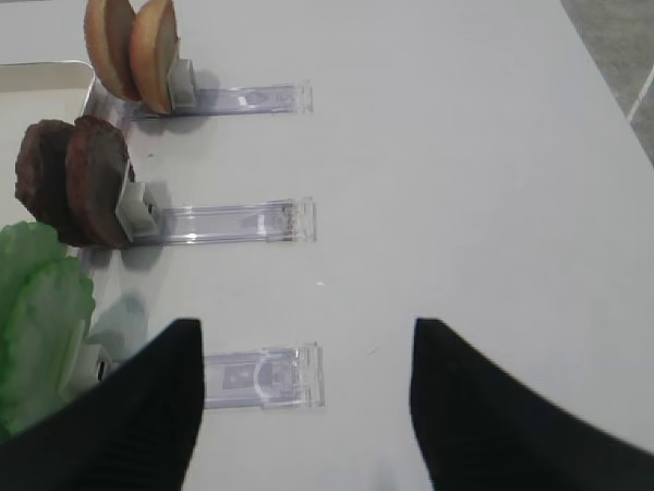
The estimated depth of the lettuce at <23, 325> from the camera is 25.0 centimetres.
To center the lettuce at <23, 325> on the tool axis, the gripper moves 13.2 centimetres to the left and 6.0 centimetres down.
